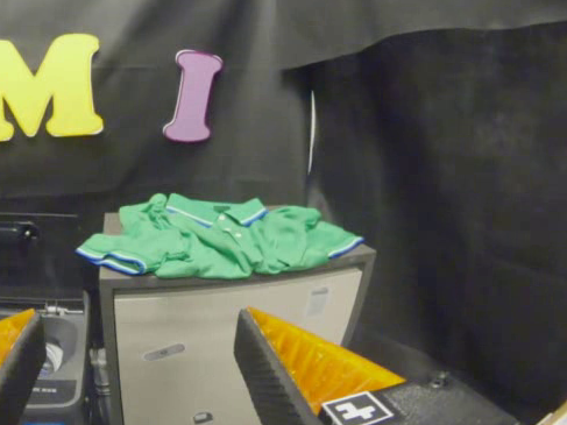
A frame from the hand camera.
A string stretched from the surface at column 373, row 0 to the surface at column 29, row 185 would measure 40 inches.
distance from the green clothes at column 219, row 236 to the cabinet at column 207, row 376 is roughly 11 inches
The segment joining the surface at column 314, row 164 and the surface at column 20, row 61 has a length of 36 inches.
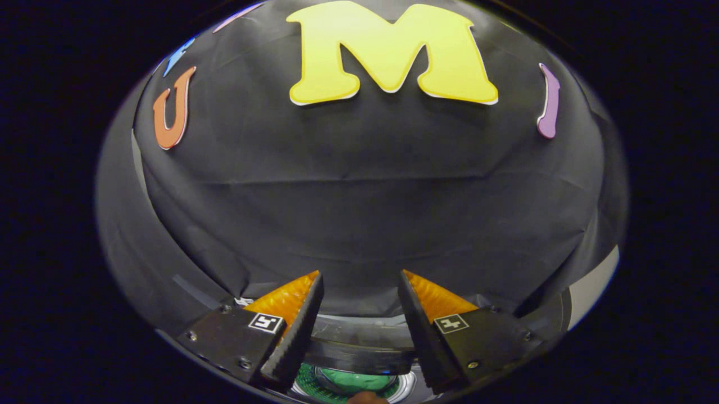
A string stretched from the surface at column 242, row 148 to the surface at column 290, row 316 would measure 16 inches.
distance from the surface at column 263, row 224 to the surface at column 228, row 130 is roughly 13 inches
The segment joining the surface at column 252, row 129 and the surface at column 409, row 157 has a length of 13 inches.
